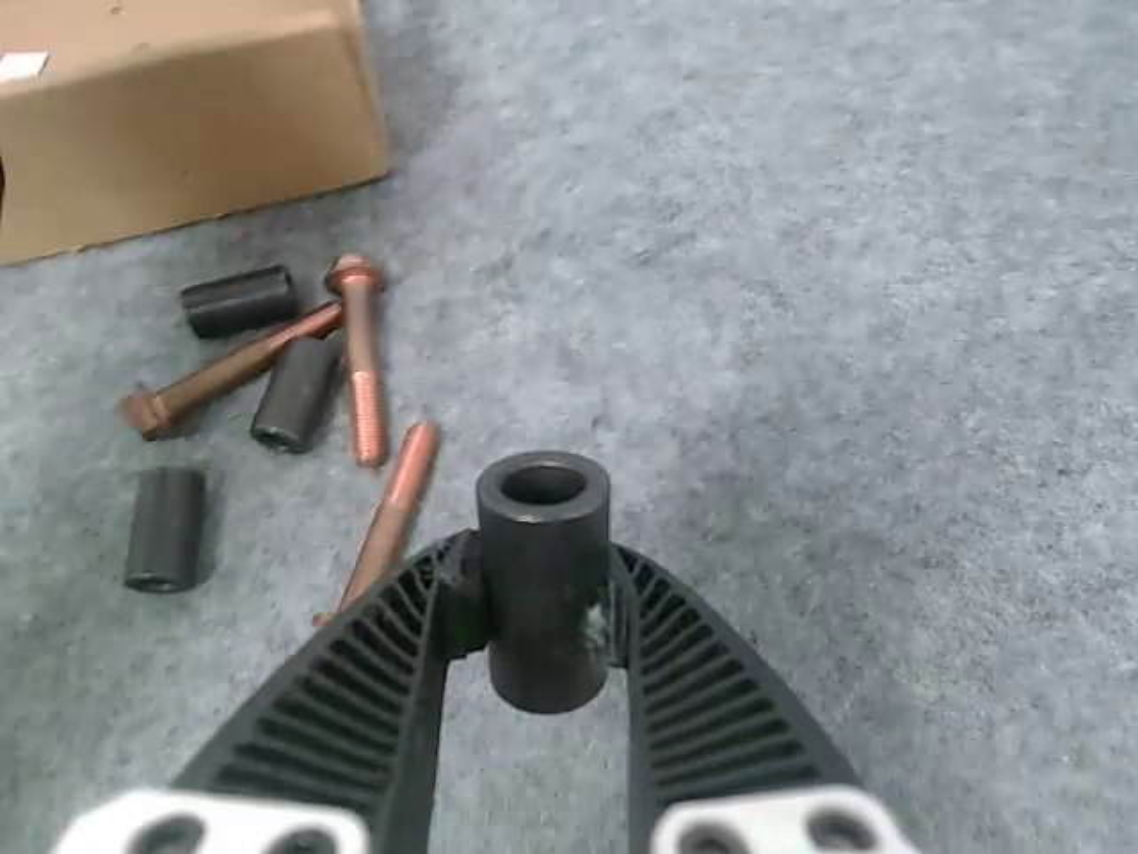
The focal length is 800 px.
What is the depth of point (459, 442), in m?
0.259
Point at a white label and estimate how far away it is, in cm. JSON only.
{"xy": [25, 61], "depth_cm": 33.7}
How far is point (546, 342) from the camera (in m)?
0.275
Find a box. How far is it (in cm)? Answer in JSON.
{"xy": [168, 114], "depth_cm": 25.6}
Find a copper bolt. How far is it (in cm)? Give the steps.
Location: (152, 413)
Opposite edges: (128, 422), (342, 315)
Size in pixels = √((342 - 128)² + (422 - 315)²) = 239 px
Physical size ≈ 7.3 cm
Distance = focal length · physical size / size in pixels = 800 · 7.3 / 239 = 24.4 cm
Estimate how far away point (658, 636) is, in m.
0.105
